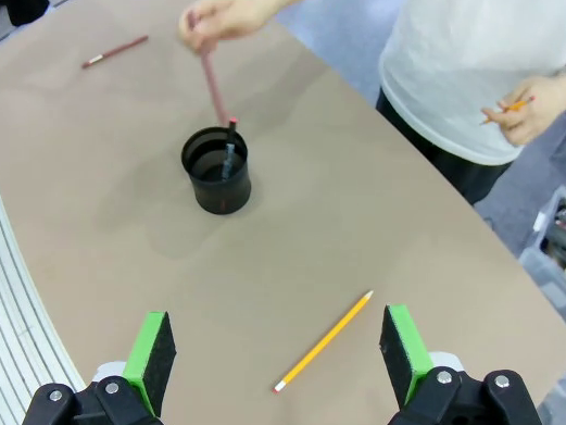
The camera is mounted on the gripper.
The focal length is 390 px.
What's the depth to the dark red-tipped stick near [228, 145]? about 48.6 cm
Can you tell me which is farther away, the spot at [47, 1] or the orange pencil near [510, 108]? the spot at [47, 1]
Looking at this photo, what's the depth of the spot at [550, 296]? about 139.1 cm
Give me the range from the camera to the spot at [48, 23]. about 71.6 cm
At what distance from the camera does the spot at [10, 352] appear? about 57.6 cm
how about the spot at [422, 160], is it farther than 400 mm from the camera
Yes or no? yes
